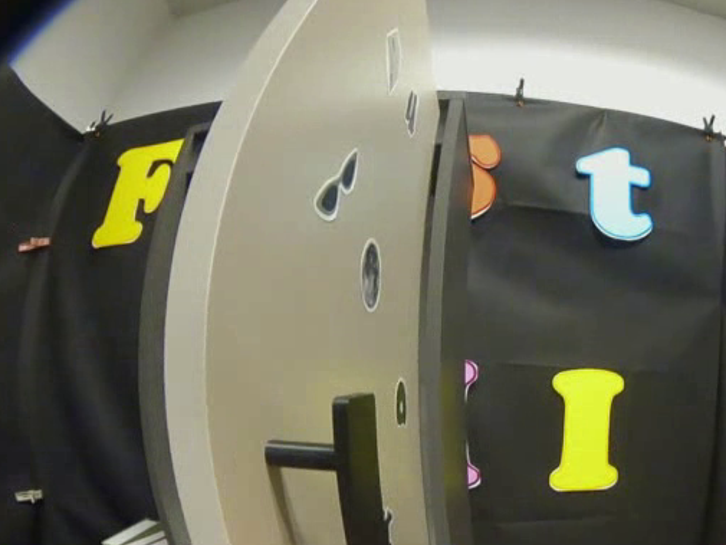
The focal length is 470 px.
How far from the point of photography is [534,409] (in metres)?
0.784

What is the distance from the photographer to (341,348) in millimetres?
205

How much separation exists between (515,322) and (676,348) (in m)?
0.349

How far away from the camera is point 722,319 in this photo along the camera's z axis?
74.9 centimetres

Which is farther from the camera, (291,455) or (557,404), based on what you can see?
(557,404)

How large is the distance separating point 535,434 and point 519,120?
0.755 m

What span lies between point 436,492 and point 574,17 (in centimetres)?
134.0

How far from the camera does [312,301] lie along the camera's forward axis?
0.176 metres

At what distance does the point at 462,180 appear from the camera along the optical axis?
0.527m

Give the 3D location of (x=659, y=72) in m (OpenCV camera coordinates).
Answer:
(0.682, -0.657, 0.953)

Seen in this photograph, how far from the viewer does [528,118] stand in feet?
3.060

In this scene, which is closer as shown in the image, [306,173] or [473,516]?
[306,173]

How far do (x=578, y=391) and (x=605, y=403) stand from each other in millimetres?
64

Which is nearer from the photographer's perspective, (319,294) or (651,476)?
(319,294)

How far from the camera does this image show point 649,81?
37.32 inches

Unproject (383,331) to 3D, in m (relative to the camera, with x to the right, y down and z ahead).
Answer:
(0.012, 0.040, 0.280)

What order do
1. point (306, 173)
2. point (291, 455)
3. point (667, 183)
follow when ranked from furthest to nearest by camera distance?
point (667, 183) > point (306, 173) > point (291, 455)

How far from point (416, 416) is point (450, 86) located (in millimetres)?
894

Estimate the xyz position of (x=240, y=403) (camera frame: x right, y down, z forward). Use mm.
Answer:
(-36, 36, 120)

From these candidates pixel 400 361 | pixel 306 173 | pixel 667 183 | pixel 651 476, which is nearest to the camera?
pixel 306 173

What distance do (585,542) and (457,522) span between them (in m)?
0.553

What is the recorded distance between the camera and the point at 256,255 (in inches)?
5.26

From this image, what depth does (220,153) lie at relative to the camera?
0.120 meters
